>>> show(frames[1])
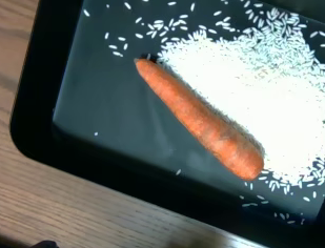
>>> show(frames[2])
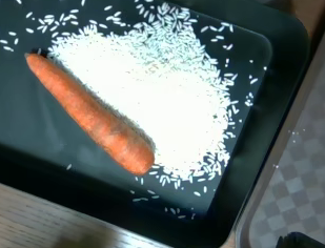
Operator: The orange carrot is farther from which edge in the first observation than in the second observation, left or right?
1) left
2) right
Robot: 1
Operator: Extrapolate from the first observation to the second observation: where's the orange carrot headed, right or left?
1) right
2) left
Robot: 2
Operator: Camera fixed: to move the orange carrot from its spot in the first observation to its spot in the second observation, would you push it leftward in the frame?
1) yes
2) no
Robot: 1
